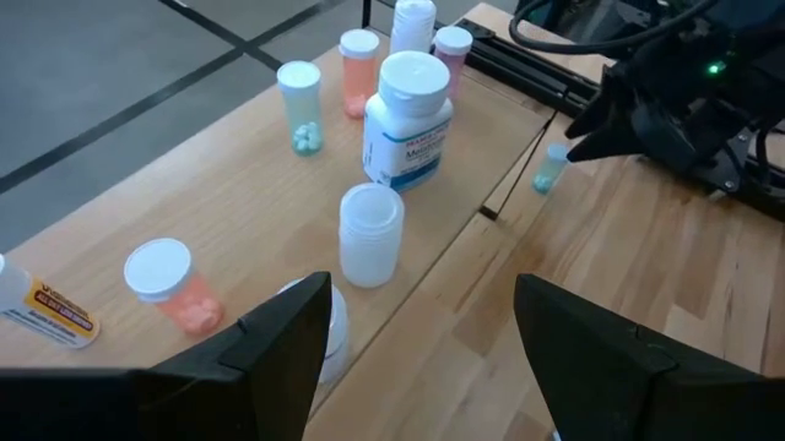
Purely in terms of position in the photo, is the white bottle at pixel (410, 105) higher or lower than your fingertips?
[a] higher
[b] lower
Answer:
a
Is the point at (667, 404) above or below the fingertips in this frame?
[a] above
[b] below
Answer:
b
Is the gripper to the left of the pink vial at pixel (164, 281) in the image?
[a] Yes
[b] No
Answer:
b
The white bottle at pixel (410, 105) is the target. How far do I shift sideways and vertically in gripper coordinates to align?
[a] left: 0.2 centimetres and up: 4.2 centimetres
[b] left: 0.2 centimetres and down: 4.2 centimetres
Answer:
a
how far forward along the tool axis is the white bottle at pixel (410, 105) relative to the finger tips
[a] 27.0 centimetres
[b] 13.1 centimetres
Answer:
b
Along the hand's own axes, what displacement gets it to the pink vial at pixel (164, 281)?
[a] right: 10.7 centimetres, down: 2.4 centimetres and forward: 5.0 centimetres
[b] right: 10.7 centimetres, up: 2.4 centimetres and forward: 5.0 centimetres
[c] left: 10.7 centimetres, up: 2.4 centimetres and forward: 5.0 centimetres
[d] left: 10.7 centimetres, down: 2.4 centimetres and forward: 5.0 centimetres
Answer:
d
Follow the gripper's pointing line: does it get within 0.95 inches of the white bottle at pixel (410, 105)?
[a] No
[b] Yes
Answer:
a
